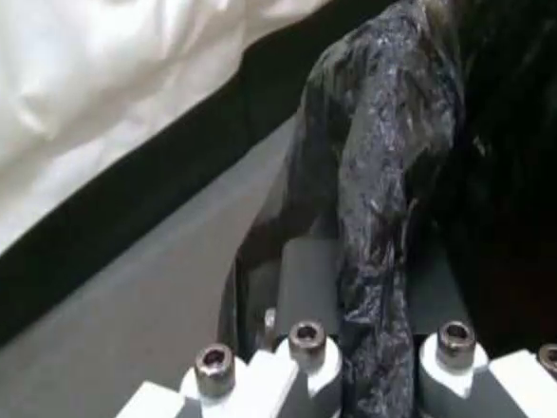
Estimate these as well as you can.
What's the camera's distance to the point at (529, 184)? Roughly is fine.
0.17 m.

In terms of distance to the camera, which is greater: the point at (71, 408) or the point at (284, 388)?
The point at (71, 408).

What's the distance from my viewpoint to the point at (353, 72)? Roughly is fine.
0.12 m.

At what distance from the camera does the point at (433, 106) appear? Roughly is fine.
0.11 m.

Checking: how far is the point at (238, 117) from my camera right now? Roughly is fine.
0.59 m.

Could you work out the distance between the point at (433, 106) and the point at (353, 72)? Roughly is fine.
0.02 m.

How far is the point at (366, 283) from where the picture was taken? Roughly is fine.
0.09 m.

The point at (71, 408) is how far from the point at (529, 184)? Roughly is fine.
0.48 m.

